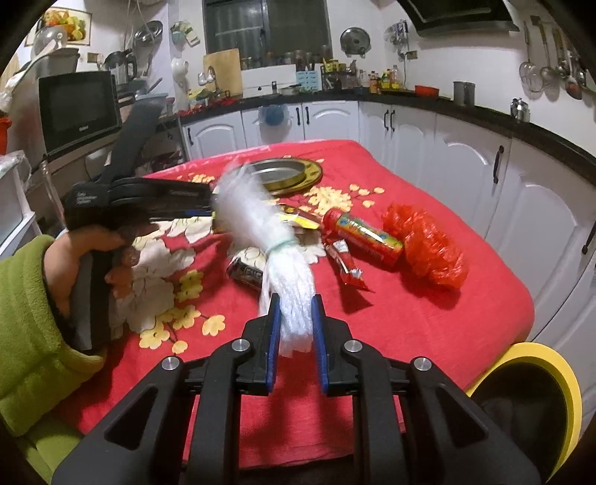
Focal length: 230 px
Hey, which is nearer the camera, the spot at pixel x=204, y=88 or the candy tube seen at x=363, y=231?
The candy tube seen at x=363, y=231
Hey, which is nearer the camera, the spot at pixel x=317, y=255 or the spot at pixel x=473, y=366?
The spot at pixel x=473, y=366
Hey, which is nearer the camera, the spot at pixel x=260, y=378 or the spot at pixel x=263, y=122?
The spot at pixel x=260, y=378
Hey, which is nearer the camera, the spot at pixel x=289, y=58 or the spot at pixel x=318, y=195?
The spot at pixel x=318, y=195
